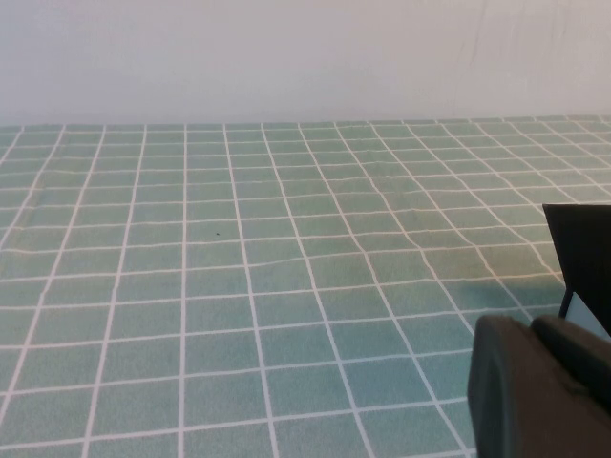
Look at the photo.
point column 149, row 261 distance from viewpoint - 44.8 centimetres
point column 262, row 108 distance from viewpoint - 73.3 centimetres
point column 452, row 74 distance from viewpoint - 75.5 centimetres
point column 171, row 237 distance from viewpoint - 48.2 centimetres
point column 146, row 384 distance from viewpoint - 33.6 centimetres
point column 103, row 118 distance from viewpoint - 70.7 centimetres
depth reading for point column 588, row 143 - 72.1 centimetres
